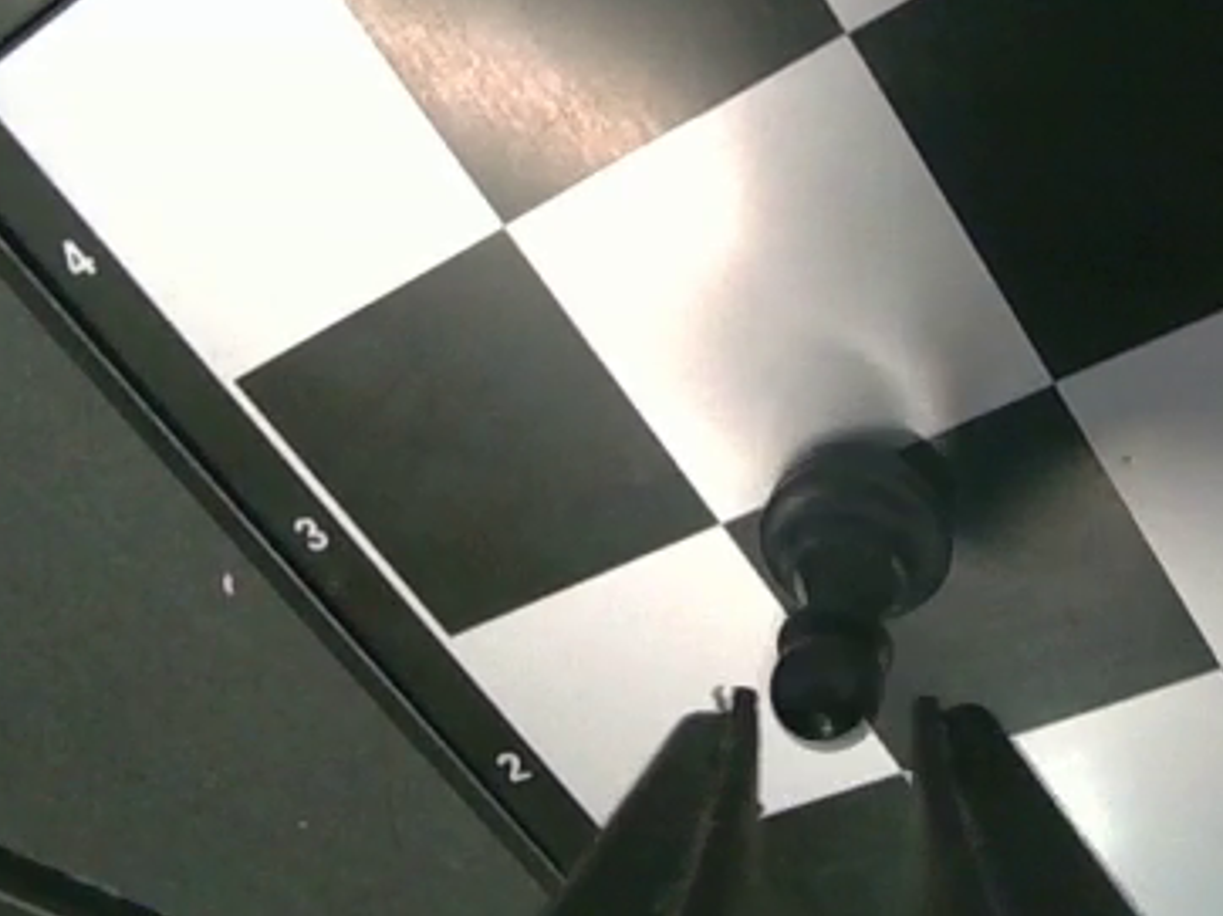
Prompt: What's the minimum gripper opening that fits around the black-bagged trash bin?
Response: I can't tell, because I don't see any black-bagged trash bin.

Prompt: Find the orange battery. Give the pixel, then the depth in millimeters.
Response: I don't see the orange battery anywhere in the frame.

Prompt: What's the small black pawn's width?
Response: 14 millimetres

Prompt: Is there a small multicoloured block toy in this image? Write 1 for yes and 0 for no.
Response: 0

